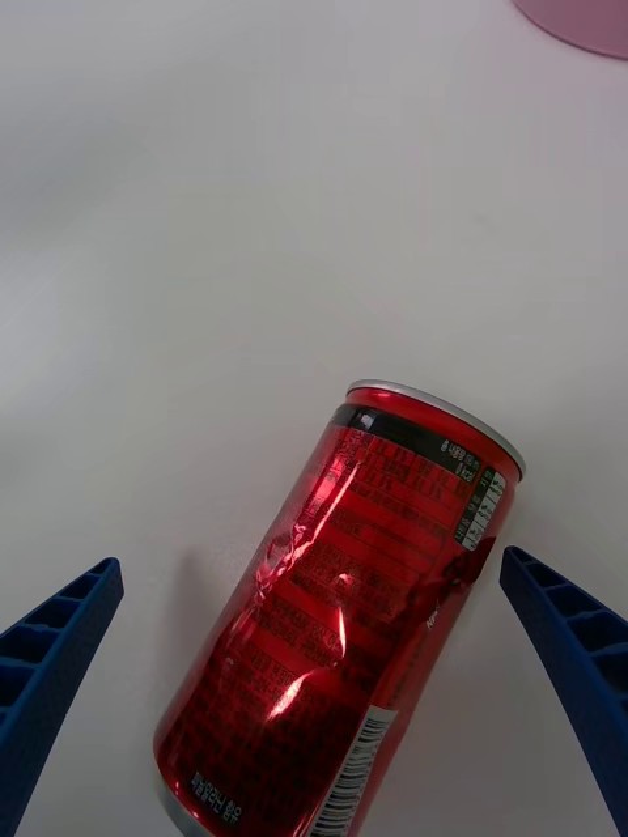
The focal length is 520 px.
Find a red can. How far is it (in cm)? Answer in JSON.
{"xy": [310, 682], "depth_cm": 10.5}
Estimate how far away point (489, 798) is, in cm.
13.3
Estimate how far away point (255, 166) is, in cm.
21.9
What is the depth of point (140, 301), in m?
0.207
